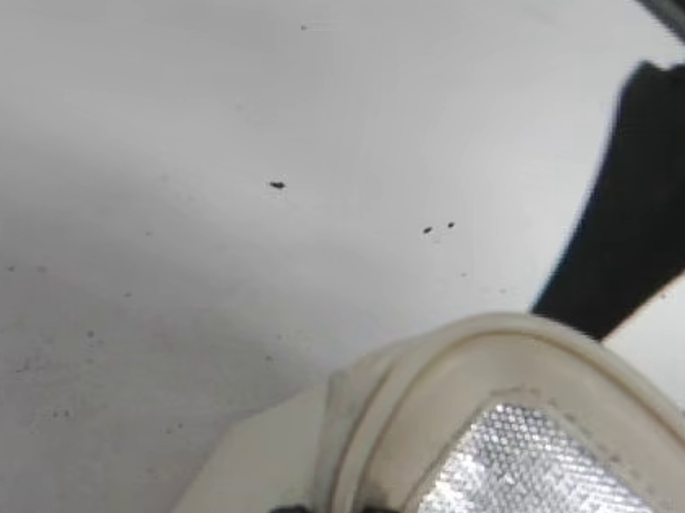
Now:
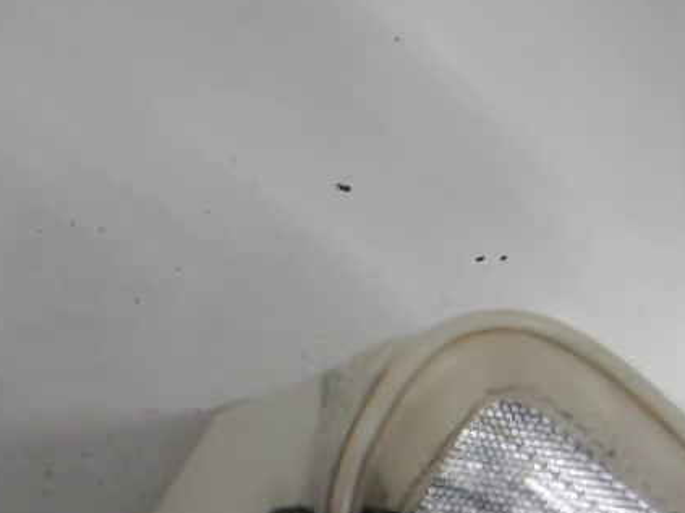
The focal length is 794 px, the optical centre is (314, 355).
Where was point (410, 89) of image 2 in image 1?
[326, 76]
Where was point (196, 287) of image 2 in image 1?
[149, 311]
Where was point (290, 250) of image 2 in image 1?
[236, 257]
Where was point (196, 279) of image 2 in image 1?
[148, 304]
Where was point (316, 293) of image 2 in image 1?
[270, 295]
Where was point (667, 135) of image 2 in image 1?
[594, 69]
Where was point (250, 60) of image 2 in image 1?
[160, 79]
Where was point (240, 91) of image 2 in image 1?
[157, 111]
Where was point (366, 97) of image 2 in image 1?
[284, 92]
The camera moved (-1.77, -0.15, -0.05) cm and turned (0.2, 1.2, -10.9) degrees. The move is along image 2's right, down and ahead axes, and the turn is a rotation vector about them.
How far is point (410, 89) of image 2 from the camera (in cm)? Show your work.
Same point in image 1: (326, 76)
Lens distortion: small
Corrected for the turn = (326, 76) rotated by (-0.2, -1.2, 10.9) degrees = (362, 85)
Parallax in x = 362 - 410 = -48 px
Pixels from centre = 362 - 314 = 48 px
Depth = (focal length * move right - pixels from centre * move ahead) / parallax = (794 * (-1.77) - 48 * (-0.05)) / (-48) = (-1405.38 - (-2.4)) / (-48) = -1402.98 / (-48) = 29.2 cm
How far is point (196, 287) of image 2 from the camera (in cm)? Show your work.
Same point in image 1: (149, 311)
Lens distortion: small
Corrected for the turn = (149, 311) rotated by (-0.2, -1.2, 10.9) degrees = (143, 281)
Parallax in x = 143 - 196 = -53 px
Pixels from centre = 143 - 314 = -171 px
Depth = (focal length * move right - pixels from centre * move ahead) / parallax = (794 * (-1.77) - (-171) * (-0.05)) / (-53) = (-1405.38 - 8.55) / (-53) = -1413.93 / (-53) = 26.7 cm
